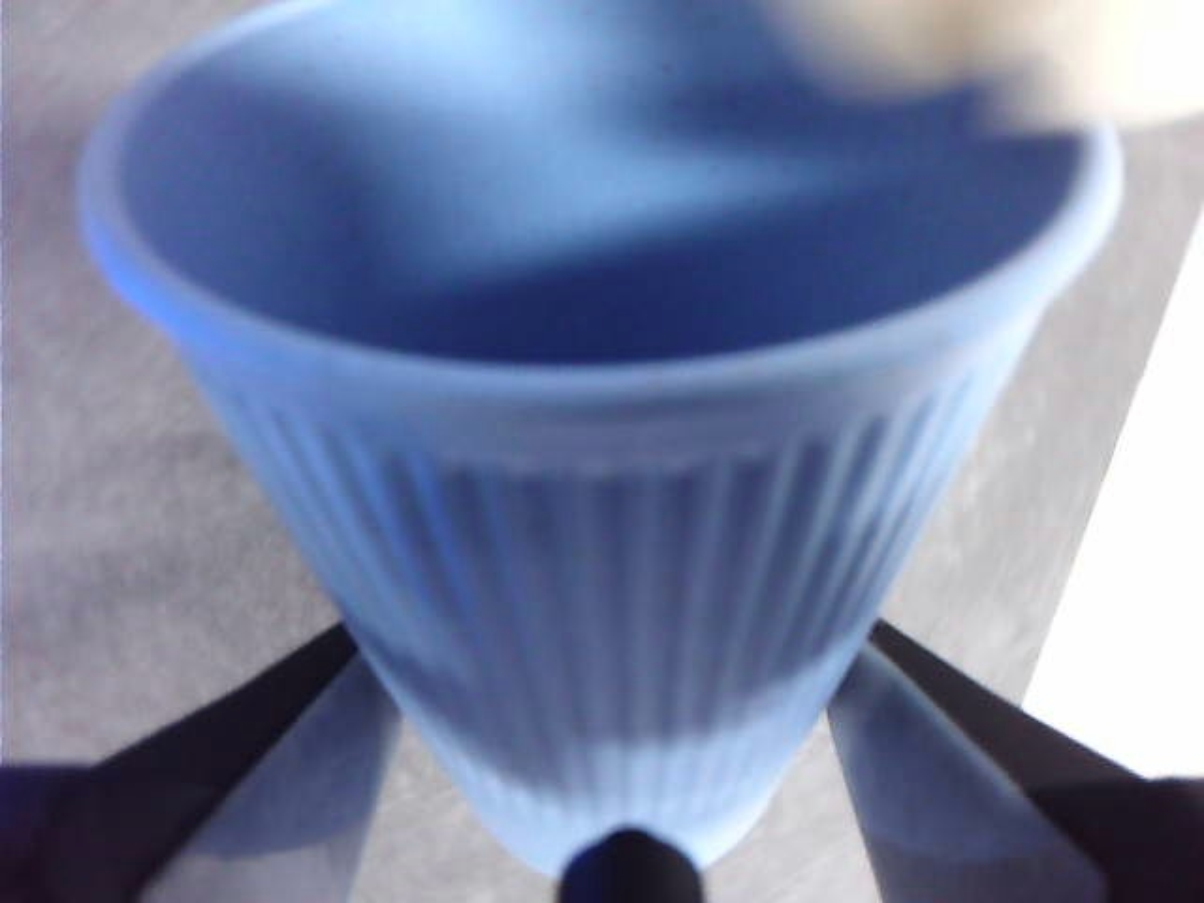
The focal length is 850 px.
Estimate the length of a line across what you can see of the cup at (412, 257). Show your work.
True span: about 8.3 cm
Edges: (130, 90), (905, 550)
Span in pixels = sqrt((905 - 130)^2 + (550 - 90)^2) = 901 px
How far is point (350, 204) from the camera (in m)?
0.102
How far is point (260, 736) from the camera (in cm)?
8.5
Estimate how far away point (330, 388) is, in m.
0.054
